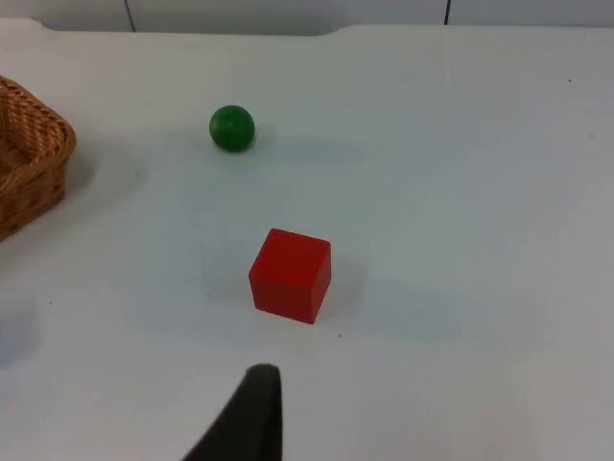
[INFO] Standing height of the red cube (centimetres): 5.0
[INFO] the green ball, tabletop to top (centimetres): 3.6
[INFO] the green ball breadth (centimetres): 4.4
